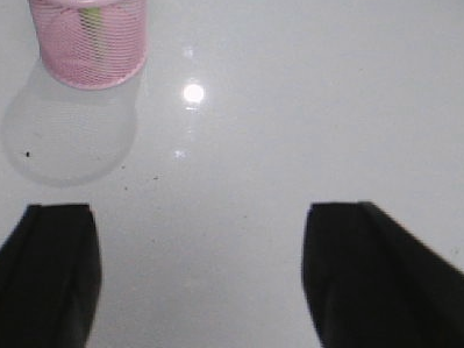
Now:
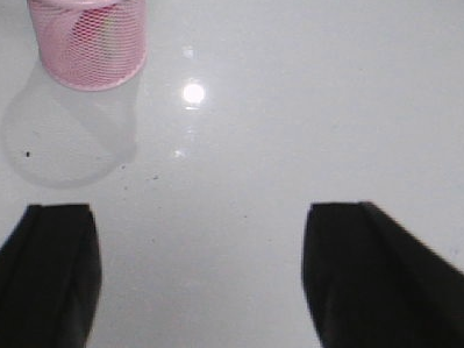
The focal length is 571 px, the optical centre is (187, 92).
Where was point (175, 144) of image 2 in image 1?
[175, 144]
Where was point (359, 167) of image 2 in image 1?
[360, 167]
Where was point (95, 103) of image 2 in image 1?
[96, 102]
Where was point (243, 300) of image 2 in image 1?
[244, 301]
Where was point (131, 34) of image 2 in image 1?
[132, 33]
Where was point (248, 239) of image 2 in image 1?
[248, 239]
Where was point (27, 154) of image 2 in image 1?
[27, 154]
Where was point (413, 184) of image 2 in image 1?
[414, 184]
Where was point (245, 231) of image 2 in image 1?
[246, 231]
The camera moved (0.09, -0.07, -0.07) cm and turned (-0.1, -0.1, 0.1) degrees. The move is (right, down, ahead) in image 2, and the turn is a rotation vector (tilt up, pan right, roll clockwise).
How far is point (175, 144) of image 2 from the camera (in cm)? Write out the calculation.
Same point in image 1: (175, 144)
Lens distortion: small
With the camera's turn undone = (175, 144) rotated by (0.1, 0.1, -0.1) degrees = (176, 143)
Parallax in x = 176 − 175 = 1 px, too small to triangulate
Depth ≈ 40.2 cm
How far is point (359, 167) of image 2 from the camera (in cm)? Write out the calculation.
Same point in image 1: (360, 167)
Lens distortion: small
With the camera's turn undone = (360, 167) rotated by (0.1, 0.1, -0.1) degrees = (361, 166)
Parallax in x = 361 − 359 = 2 px, too small to triangulate
Depth ≈ 40.2 cm
